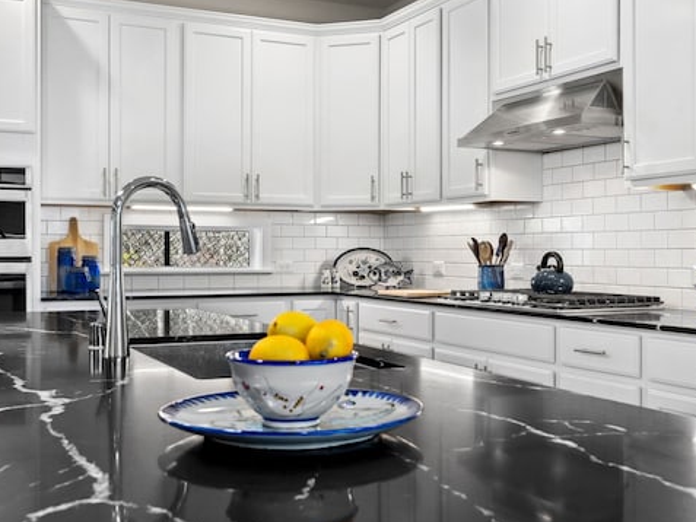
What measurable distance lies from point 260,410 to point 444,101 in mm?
3937

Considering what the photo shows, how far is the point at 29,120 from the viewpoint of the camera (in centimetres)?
468

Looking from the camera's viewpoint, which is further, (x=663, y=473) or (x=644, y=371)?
(x=644, y=371)

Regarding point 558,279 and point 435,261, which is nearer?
point 558,279

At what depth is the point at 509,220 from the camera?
4754 millimetres

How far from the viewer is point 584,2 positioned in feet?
12.1

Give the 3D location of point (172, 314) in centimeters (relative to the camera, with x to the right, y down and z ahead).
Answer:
(-67, 20, 333)

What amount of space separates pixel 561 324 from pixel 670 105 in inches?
36.8

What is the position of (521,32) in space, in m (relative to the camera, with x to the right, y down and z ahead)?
(0.83, -1.10, 4.09)

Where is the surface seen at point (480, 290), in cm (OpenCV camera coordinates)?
(63, 14, 405)

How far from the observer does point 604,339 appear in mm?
3063

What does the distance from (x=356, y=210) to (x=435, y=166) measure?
2.65 feet

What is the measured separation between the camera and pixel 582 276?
13.9ft

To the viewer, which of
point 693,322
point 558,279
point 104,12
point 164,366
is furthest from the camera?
point 104,12

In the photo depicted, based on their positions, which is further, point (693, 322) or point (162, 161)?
point (162, 161)

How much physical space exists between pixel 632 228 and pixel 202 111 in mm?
2649

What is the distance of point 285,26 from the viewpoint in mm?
5395

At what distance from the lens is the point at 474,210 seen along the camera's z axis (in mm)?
5053

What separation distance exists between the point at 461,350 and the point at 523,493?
122 inches

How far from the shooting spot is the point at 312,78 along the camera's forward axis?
547 centimetres

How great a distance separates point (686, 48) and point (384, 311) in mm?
2125

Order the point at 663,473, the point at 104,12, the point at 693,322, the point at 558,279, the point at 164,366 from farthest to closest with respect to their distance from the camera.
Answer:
1. the point at 104,12
2. the point at 558,279
3. the point at 693,322
4. the point at 164,366
5. the point at 663,473

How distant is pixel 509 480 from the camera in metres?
0.87
